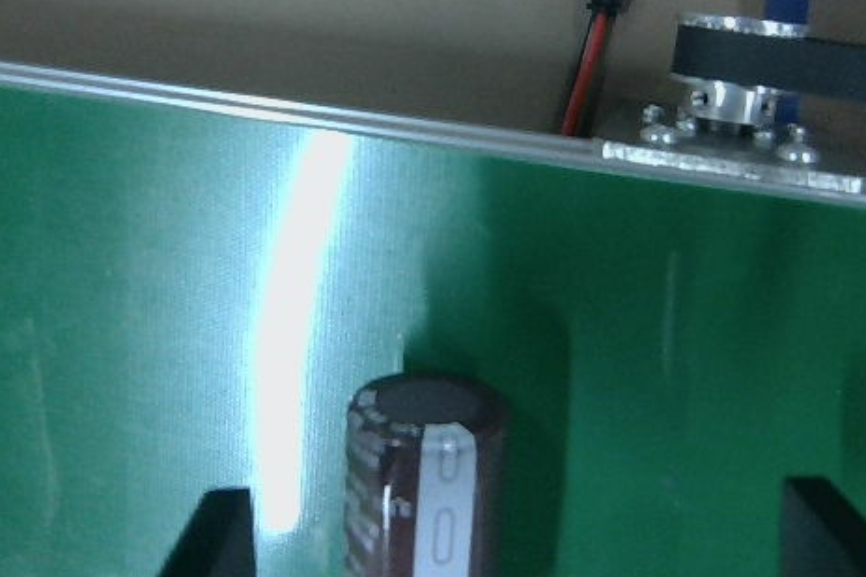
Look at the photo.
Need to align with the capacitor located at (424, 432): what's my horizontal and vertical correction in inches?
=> Left 0.6 inches; up 0.6 inches
